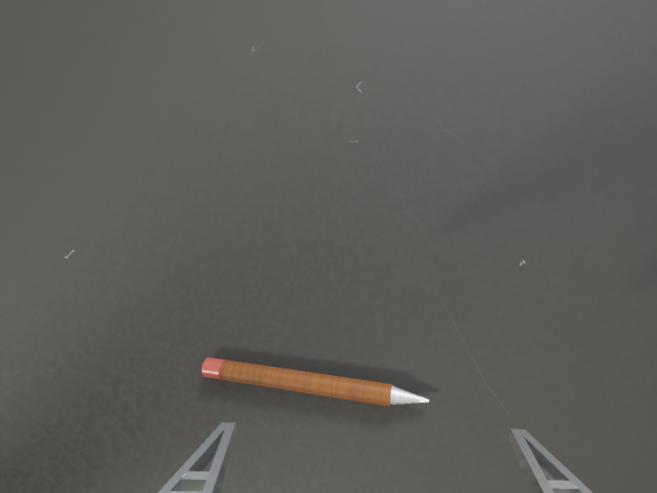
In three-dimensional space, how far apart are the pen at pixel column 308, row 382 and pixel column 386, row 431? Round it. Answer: Around 0.04 m.
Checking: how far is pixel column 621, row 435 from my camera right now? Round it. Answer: Pixel column 621, row 435 sits about 0.18 m away.
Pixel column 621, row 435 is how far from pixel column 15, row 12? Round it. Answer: ~0.37 m
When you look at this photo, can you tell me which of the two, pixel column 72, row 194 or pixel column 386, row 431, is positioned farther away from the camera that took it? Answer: Pixel column 72, row 194, I'd say.
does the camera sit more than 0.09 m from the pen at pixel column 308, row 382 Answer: yes
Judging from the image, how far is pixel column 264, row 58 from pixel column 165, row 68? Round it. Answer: About 0.05 m apart.
